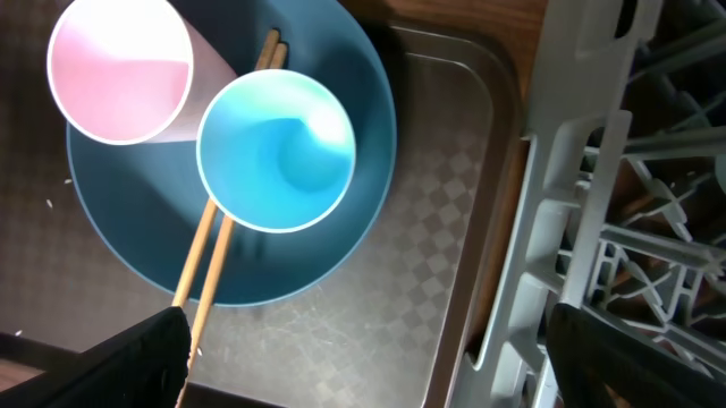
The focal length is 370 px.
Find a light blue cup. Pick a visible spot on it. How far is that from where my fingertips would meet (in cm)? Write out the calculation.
Where the fingertips would meet: at (358, 337), depth ~ 9.5 cm
Light blue cup: at (276, 143), depth ~ 24.9 cm
Forward = object depth - fingertip depth = 24.9 - 9.5 = 15.4 cm
Right of the fingertips ~ -5.6 cm
Down from the fingertips ~ -7.5 cm
Straight-line distance = sqrt(forward**2 + right**2 + down**2) = sqrt(15.4**2 + (-5.6)**2 + (-7.5)**2) = 18.0 cm
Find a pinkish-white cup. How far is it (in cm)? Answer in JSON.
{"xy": [140, 74], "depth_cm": 22.4}
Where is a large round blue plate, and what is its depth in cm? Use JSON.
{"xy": [142, 193], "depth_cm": 25.7}
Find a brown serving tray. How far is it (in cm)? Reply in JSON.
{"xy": [354, 345], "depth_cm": 26.7}
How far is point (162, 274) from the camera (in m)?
0.232
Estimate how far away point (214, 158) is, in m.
0.184
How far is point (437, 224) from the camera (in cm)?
25.5
